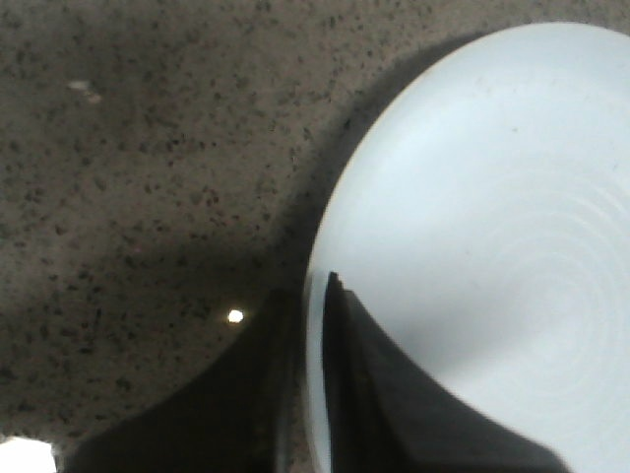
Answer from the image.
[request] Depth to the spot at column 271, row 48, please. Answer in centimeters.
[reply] Depth: 14.2 centimetres.
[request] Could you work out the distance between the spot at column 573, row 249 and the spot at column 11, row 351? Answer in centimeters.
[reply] The distance is about 17.3 centimetres.
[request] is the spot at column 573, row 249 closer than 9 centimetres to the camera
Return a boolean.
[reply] False
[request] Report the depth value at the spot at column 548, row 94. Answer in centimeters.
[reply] 16.7 centimetres or so.
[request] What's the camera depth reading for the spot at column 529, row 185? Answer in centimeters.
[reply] Maybe 16.7 centimetres.
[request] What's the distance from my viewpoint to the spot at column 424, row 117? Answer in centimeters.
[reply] 15.2 centimetres from the camera.
